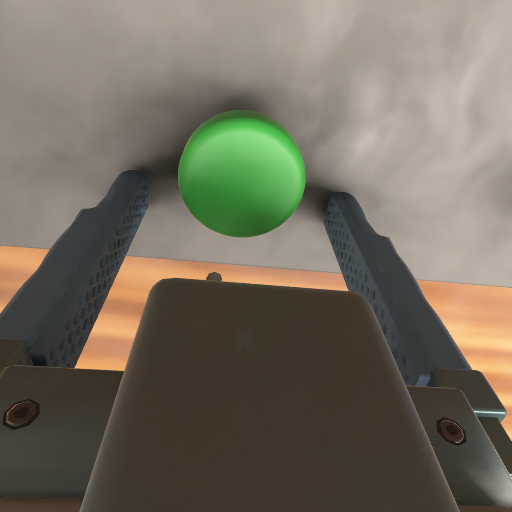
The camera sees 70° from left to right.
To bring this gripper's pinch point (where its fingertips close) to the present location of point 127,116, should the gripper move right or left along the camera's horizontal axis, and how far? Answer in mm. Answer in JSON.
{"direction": "left", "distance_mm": 43}

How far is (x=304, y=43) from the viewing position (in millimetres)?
132

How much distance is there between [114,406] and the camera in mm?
35

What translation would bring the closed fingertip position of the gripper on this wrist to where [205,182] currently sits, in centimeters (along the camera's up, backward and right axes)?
(-0.1, 4.3, -0.9)

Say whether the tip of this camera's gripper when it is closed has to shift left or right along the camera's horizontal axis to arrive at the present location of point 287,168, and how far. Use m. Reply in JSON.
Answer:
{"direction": "right", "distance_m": 0.018}

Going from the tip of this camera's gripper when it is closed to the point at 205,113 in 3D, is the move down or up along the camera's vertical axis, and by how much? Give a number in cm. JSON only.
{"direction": "up", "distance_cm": 3.0}

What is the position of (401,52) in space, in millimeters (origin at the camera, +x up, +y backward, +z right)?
(75, -135, 53)

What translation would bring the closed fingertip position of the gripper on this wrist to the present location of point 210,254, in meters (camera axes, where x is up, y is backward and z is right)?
(-0.025, -0.017, -0.015)

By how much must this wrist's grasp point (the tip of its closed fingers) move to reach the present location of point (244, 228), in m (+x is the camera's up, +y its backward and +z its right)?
(-0.016, 0.033, 0.003)

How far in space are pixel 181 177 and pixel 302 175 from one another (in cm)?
4.1

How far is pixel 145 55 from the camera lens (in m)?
0.13

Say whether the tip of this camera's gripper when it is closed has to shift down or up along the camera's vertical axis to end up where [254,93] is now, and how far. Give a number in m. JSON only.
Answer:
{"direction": "up", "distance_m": 0.036}

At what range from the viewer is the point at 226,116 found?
0.12 metres

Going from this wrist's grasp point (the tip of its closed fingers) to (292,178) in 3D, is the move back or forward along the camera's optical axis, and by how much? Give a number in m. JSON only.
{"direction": "back", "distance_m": 0.043}

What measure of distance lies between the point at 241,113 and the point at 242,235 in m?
0.04

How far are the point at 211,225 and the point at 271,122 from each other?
4.1cm

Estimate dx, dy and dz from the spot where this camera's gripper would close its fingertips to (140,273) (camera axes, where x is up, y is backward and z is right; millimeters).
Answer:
(-35, -32, -55)

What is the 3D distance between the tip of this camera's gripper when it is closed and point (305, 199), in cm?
3.0

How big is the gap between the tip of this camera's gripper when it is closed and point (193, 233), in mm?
29

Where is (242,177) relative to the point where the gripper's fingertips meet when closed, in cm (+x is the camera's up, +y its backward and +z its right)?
(0.0, 4.4, 0.3)
